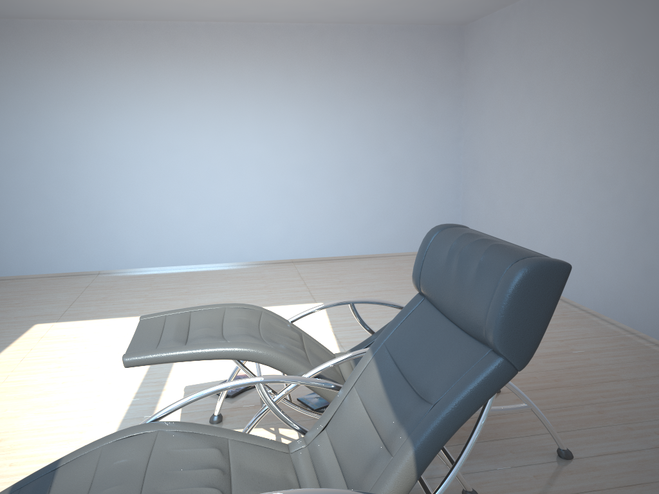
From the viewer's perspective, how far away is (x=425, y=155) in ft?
24.5

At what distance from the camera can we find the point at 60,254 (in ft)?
22.5

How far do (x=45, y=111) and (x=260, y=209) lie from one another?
2701 mm

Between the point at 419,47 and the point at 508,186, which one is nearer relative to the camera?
the point at 508,186

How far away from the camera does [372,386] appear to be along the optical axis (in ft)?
6.90

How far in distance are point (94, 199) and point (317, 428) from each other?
18.0ft

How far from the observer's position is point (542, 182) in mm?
5702

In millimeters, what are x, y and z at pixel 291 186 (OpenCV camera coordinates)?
(-476, -761, 7214)

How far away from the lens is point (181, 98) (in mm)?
6774

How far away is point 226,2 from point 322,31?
60.1 inches

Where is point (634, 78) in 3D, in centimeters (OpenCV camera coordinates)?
(234, -129, 437)

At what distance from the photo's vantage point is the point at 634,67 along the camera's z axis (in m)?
4.36

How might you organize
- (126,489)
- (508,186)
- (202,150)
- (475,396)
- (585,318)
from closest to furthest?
(475,396) → (126,489) → (585,318) → (508,186) → (202,150)

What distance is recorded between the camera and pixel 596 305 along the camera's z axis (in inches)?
196

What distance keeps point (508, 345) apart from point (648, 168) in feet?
11.2

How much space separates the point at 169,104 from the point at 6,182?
6.80ft

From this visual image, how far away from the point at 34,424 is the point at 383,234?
5045 millimetres

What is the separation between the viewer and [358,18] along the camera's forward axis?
6653 mm

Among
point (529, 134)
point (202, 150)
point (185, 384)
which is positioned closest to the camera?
point (185, 384)

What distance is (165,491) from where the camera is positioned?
5.91 feet

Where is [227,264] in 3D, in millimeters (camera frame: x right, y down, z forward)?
(-1294, 216, 7241)

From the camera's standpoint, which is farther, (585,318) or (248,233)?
(248,233)

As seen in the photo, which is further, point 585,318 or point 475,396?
point 585,318
